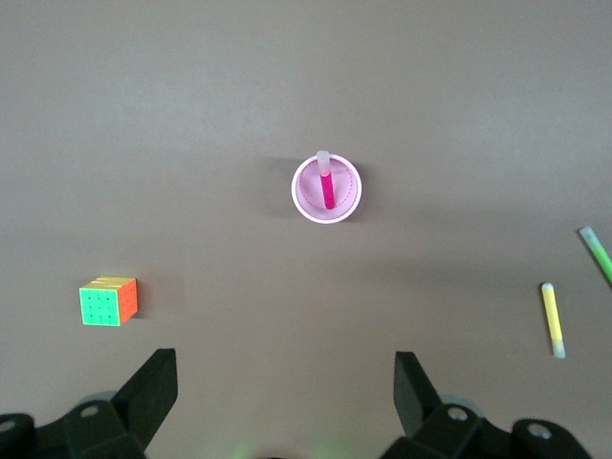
Q1. How far is the pink cup from the end of the gripper fingers in inches?
A1. 16.5

Q2. right shift needed to reach the pink marker? True or false?
A2. True

Q3. Along the approach direction, how far is the pink marker past the fingertips in inches?
A3. 12.1

Q4. For pointing straight at the pink marker, is the needed shift up or down in the camera frame?
A4. up

